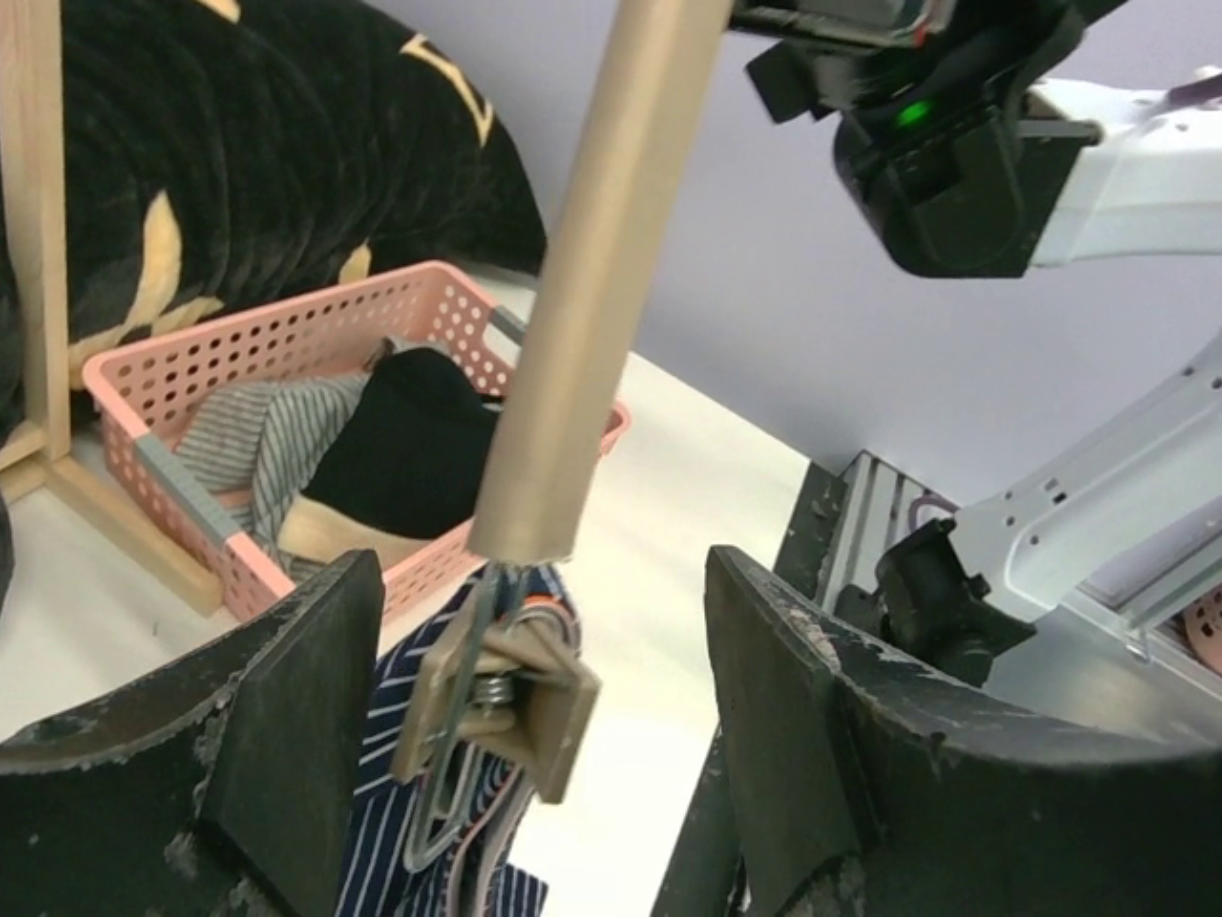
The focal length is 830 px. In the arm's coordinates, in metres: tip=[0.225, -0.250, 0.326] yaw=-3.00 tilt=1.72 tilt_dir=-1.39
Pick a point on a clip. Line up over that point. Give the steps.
Clip: at (505, 694)
Where the gripper would land: (542, 564)
Error right in the image: about -0.005 m
Error up in the image: about -0.025 m
Image right, in the arm's axes = (cos(yaw), sin(yaw)) = (cos(-3.00), sin(-3.00)) = (-0.990, -0.141)
Image up, in the arm's axes = (-sin(yaw), cos(yaw)) = (0.141, -0.990)
Move = error right * image right + error up * image up = -0.005 * (-0.990, -0.141) + (-0.025) * (0.141, -0.990) = (0.001, 0.025) m
Target = tip + move = (0.225, -0.250) + (0.001, 0.025) = (0.226, -0.225) m
Length of the move = sqrt(0.001^2 + 0.025^2) = 0.025 m
Lined up already (within 0.02 m)? 0.025 >= 0.02, so no
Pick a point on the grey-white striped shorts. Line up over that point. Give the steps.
Grey-white striped shorts: at (270, 438)
Where the gripper would land: (542, 564)
Error right in the image: about -0.095 m
Error up in the image: about 0.283 m
Image right, in the arm's axes = (cos(yaw), sin(yaw)) = (cos(-3.00), sin(-3.00)) = (-0.990, -0.141)
Image up, in the arm's axes = (-sin(yaw), cos(yaw)) = (0.141, -0.990)
Move = error right * image right + error up * image up = -0.095 * (-0.990, -0.141) + 0.283 * (0.141, -0.990) = (0.134, -0.267) m
Target = tip + move = (0.225, -0.250) + (0.134, -0.267) = (0.359, -0.517) m
Length of the move = sqrt(0.134^2 + (-0.267)^2) = 0.299 m
Lined up already (within 0.02 m)? 0.299 >= 0.02, so no
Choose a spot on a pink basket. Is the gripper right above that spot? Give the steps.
Pink basket: at (180, 354)
Where the gripper would land: (542, 564)
Error right in the image: about -0.157 m
Error up in the image: about 0.315 m
Image right, in the arm's axes = (cos(yaw), sin(yaw)) = (cos(-3.00), sin(-3.00)) = (-0.990, -0.141)
Image up, in the arm's axes = (-sin(yaw), cos(yaw)) = (0.141, -0.990)
Move = error right * image right + error up * image up = -0.157 * (-0.990, -0.141) + 0.315 * (0.141, -0.990) = (0.200, -0.290) m
Target = tip + move = (0.225, -0.250) + (0.200, -0.290) = (0.425, -0.540) m
Length of the move = sqrt(0.200^2 + (-0.290)^2) = 0.352 m
Lined up (within 0.02 m)? 0.352 >= 0.02, so no
